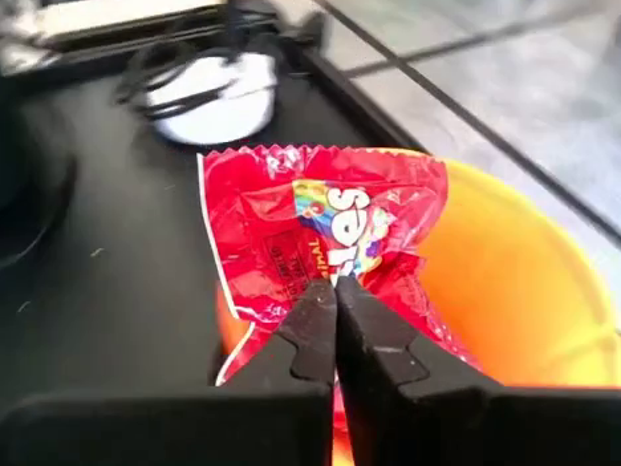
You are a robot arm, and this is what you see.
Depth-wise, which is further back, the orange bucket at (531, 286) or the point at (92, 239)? The point at (92, 239)
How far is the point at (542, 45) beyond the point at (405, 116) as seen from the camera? ~518 millimeters
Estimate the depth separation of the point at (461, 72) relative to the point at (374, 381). ~2077 millimeters
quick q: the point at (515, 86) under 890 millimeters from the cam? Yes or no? No
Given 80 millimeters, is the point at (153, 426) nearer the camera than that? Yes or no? Yes
